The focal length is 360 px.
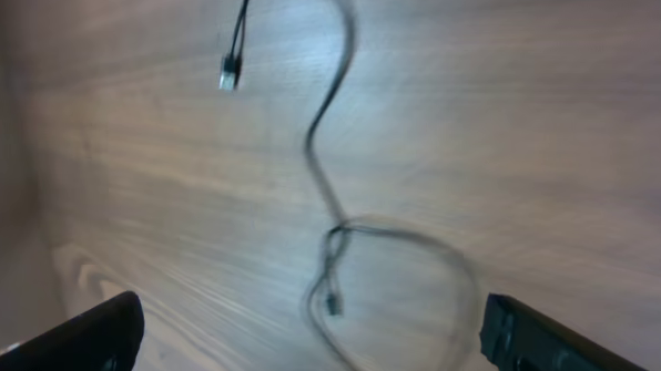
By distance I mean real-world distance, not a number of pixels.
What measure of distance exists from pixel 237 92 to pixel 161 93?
4.79 inches

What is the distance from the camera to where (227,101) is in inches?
13.56

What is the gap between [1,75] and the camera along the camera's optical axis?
0.627 m

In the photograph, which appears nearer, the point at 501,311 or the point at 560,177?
the point at 501,311

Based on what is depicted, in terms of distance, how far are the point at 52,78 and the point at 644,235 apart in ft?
2.332

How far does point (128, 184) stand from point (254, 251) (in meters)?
0.237

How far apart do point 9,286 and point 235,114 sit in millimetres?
694

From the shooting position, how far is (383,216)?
0.286 metres

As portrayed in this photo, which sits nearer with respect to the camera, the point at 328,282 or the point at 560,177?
the point at 560,177

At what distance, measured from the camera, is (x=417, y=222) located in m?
0.272

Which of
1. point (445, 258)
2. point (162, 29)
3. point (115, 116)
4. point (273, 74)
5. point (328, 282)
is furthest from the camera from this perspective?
point (115, 116)

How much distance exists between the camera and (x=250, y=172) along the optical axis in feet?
1.155

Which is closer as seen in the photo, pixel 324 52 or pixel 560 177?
pixel 560 177

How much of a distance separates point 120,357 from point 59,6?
1.894ft

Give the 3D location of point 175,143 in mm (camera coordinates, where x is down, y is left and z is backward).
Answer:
(-48, 177, -404)

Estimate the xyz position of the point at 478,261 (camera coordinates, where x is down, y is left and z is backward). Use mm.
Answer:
(53, -103, -255)

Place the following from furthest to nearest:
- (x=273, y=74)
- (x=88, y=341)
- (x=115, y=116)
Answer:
(x=115, y=116), (x=273, y=74), (x=88, y=341)

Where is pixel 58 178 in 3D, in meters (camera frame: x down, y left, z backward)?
(-0.012, 0.480, -0.611)

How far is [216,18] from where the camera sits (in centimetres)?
32.4

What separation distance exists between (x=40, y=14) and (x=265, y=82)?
17.37 inches

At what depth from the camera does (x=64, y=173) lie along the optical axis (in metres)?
0.592

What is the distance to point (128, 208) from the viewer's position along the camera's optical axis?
1.649 ft

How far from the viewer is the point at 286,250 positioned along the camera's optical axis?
1.159 ft
